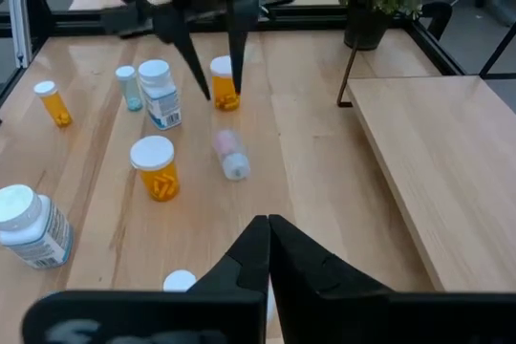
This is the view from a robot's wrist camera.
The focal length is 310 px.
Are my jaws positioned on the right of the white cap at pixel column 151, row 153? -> Yes.
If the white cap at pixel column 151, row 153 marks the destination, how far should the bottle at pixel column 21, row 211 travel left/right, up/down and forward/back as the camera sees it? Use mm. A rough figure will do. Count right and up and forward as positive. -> (93, 53, 63)
